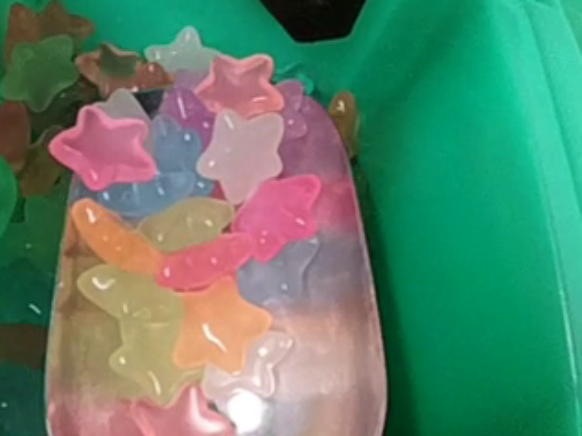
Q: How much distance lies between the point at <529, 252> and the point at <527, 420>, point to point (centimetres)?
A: 3 centimeters.
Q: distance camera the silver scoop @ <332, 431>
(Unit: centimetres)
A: 10 centimeters.
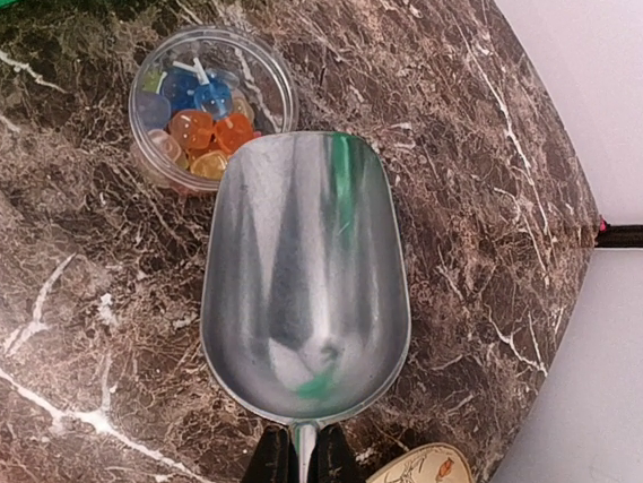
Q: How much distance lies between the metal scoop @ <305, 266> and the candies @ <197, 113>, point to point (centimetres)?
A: 12 centimeters.
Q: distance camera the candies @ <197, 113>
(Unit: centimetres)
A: 19 centimeters.
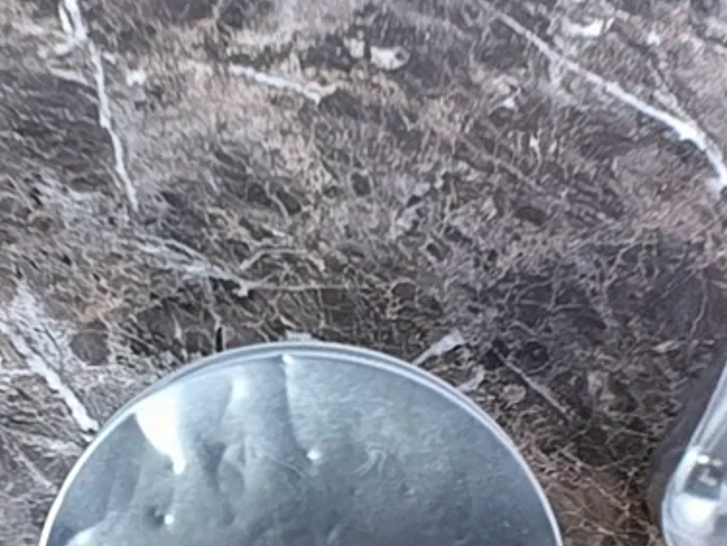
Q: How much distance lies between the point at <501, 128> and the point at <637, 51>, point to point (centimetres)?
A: 10 centimeters.
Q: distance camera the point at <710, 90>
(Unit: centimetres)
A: 31 centimeters.
